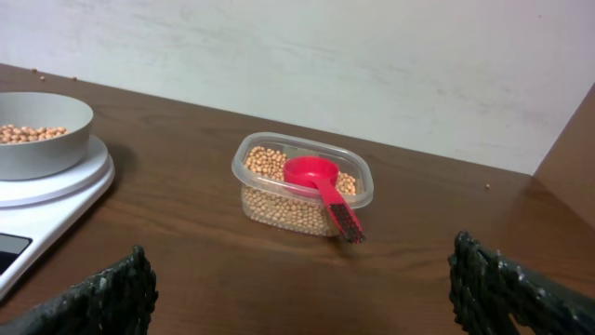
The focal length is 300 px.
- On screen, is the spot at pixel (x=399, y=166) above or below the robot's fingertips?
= above
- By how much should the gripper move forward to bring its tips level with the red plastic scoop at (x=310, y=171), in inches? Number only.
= 10.0
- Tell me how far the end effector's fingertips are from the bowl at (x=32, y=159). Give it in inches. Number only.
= 11.5
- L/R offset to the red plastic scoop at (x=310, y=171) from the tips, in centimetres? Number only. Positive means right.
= +1.8
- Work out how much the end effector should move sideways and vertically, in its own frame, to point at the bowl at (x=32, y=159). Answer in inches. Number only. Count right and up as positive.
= (-9.2, -1.3)
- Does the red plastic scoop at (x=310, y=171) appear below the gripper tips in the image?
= no
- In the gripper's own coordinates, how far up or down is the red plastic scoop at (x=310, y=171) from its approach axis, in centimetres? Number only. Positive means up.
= -8.5
